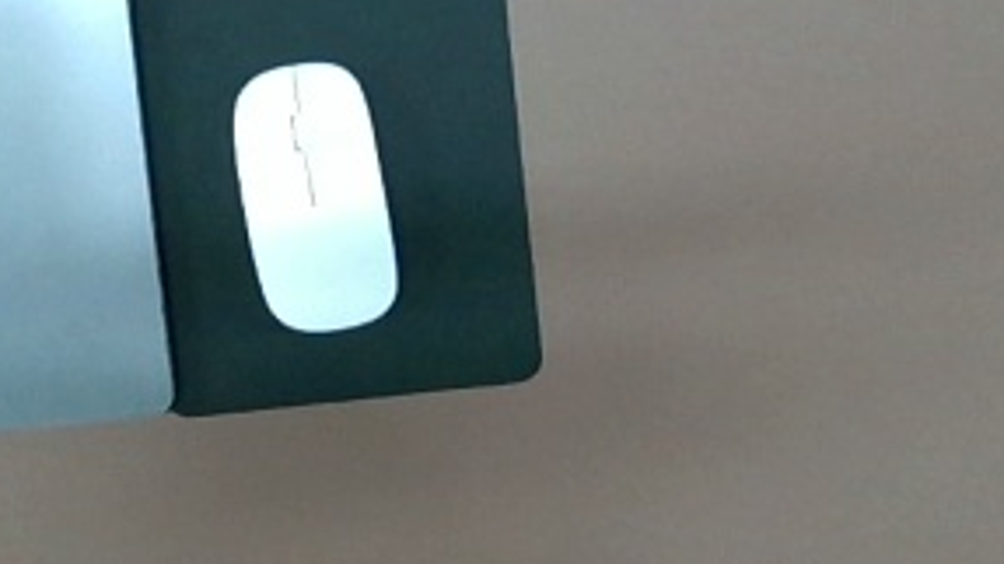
the white mouse at x=306, y=148 real-world length: 4.4 inches
